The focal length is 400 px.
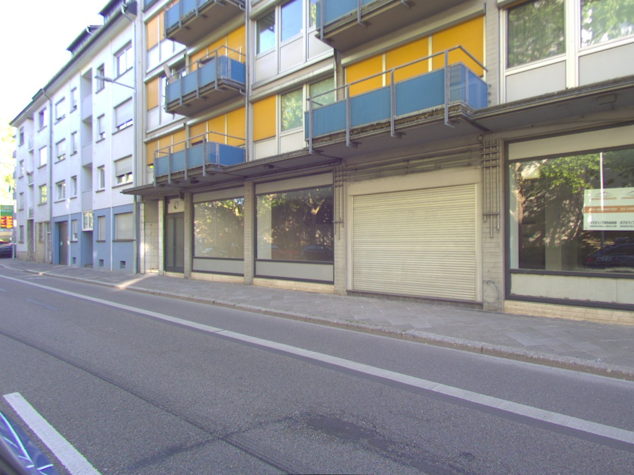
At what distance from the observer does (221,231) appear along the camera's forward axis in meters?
16.9

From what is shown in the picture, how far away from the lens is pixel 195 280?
15.7m

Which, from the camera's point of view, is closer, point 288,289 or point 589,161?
point 589,161

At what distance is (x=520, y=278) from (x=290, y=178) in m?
6.93

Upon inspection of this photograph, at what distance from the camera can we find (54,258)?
2909 centimetres

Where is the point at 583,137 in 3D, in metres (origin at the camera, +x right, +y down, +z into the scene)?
(4.71, -1.72, 6.88)

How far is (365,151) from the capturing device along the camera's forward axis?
9675mm

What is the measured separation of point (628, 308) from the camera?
21.1 feet

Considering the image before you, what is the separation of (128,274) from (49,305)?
931cm

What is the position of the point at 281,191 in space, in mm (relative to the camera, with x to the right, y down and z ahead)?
(-1081, -1380, 12231)

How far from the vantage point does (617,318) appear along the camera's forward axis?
6.49 metres

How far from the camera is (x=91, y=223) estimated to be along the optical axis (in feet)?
77.9

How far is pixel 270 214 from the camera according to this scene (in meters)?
13.6

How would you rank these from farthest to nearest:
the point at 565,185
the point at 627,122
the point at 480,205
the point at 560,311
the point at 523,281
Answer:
the point at 565,185
the point at 480,205
the point at 523,281
the point at 560,311
the point at 627,122

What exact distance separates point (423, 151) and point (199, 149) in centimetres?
735

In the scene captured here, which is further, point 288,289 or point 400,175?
point 288,289

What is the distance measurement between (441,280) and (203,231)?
10655 millimetres

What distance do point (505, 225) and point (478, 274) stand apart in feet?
3.65

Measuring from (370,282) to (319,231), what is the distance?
11.6 meters

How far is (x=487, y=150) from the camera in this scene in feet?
25.9

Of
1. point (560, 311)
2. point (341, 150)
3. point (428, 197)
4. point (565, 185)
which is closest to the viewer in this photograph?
point (560, 311)

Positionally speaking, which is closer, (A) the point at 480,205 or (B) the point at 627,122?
(B) the point at 627,122

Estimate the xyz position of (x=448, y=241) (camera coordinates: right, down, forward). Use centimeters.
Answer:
(288, 8, 854)
